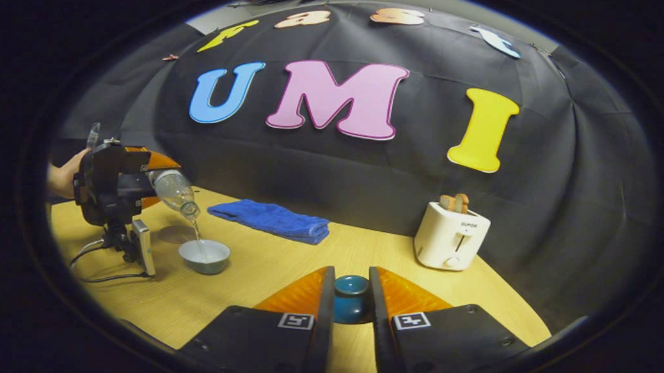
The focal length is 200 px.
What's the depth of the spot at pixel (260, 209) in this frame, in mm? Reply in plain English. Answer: The depth of the spot at pixel (260, 209) is 530 mm.
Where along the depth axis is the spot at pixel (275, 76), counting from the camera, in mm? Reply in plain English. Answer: The camera sees the spot at pixel (275, 76) at a depth of 516 mm.
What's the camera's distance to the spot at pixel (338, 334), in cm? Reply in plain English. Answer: From where the picture was taken, the spot at pixel (338, 334) is about 15.9 cm away.
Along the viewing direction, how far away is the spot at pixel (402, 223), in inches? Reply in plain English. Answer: The spot at pixel (402, 223) lies at roughly 21.0 in from the camera.
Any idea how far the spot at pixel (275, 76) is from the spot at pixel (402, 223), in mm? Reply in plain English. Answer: Measured in 3D, the distance from the spot at pixel (275, 76) to the spot at pixel (402, 223) is 679 mm.
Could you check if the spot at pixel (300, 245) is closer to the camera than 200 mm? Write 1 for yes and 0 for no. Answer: 0
